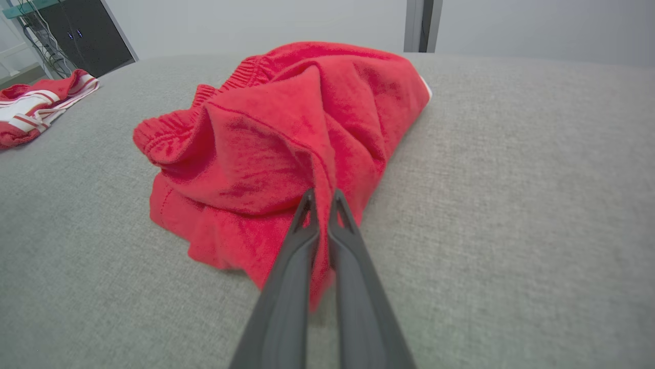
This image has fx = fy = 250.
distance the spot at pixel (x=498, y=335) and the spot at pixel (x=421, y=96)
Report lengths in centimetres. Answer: Straight line: 15.3 cm.
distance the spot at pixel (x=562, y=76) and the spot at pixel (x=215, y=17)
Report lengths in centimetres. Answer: Straight line: 81.9 cm.
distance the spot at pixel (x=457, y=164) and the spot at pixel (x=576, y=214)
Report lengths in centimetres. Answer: Straight line: 6.4 cm.
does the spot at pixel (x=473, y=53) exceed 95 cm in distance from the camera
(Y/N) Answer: N
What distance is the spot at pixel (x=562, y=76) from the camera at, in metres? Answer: About 0.230 m.
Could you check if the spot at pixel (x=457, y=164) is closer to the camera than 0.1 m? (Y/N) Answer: N
